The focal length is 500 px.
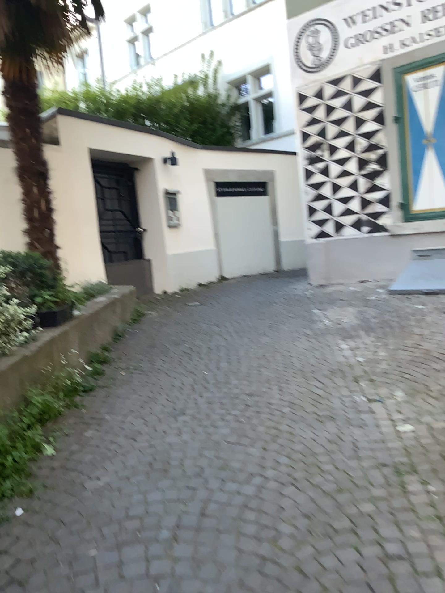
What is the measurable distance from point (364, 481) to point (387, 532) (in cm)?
34

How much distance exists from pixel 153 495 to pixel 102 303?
9.78ft

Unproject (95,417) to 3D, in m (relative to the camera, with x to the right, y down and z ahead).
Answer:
(-0.77, 0.77, 3.00)

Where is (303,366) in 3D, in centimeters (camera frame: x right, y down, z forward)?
(62, 57, 373)

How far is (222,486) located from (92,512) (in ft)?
1.81

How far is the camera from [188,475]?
2.28 metres

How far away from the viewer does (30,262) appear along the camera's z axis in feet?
12.9

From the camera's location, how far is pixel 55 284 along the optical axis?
13.0ft

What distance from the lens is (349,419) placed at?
2.77m

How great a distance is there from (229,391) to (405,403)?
3.60 feet

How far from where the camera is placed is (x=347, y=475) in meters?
2.21

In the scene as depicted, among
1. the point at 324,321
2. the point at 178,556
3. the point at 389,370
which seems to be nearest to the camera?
the point at 178,556

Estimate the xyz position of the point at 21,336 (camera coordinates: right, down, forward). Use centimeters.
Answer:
(-131, 30, 322)

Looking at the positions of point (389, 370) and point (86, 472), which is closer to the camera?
point (86, 472)

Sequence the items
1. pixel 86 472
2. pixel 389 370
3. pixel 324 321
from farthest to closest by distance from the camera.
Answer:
1. pixel 324 321
2. pixel 389 370
3. pixel 86 472

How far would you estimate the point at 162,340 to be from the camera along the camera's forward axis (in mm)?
4832

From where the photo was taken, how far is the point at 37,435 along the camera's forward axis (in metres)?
2.62

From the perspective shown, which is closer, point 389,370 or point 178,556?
point 178,556

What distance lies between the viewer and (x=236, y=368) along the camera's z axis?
3.77 metres

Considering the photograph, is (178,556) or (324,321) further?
(324,321)

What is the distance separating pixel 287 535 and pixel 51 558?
0.86 m

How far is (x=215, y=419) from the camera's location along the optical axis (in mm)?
2861

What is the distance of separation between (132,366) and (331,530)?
97.1 inches
